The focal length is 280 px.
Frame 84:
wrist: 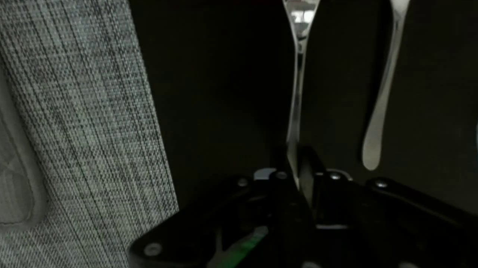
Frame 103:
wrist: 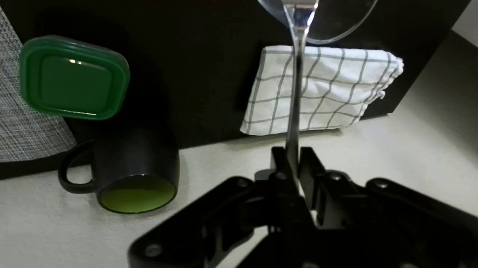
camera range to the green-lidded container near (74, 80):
0.271 metres
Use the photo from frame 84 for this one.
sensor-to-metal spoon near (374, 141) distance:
0.202 metres
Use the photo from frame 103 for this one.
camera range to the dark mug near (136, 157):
0.307 metres
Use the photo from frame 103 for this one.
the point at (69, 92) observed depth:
0.279 metres
